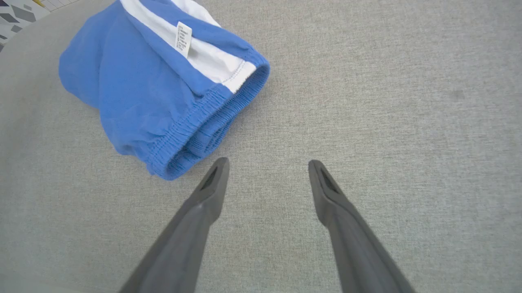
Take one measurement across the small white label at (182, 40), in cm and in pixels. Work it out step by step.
Physical size ≈ 2.7 cm
Edge pixels: (181, 53), (185, 25)
Size in pixels = √((185 - 181)² + (53 - 25)²) = 28 px
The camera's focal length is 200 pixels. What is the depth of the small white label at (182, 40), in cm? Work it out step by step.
Distance = focal length · physical size / size in pixels = 200 · 2.7 / 28 = 19.3 cm
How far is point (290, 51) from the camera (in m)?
0.194
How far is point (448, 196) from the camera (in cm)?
14.1
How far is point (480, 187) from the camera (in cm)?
13.7
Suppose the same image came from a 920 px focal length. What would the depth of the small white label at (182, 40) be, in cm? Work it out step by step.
Distance = focal length · physical size / size in pixels = 920 · 2.7 / 28 = 88.7 cm
